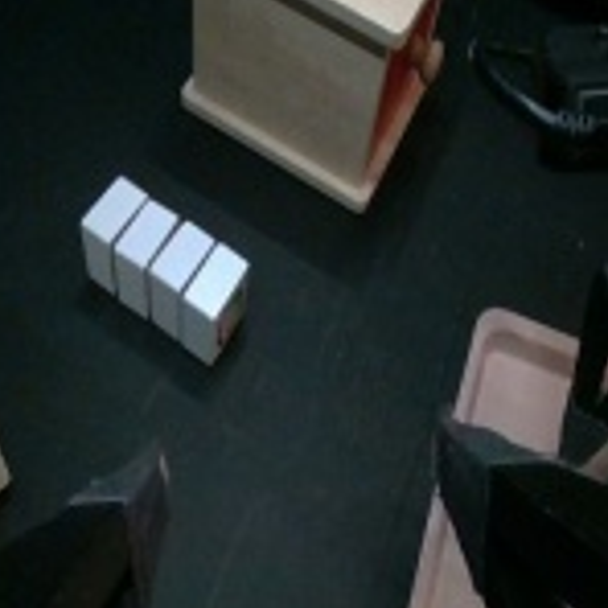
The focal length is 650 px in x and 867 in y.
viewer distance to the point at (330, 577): 34.2 cm.
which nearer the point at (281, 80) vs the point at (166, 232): The point at (166, 232).
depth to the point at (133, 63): 51.8 cm.
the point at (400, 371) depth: 41.1 cm.
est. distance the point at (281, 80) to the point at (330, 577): 25.3 cm.
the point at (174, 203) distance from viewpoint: 45.3 cm.
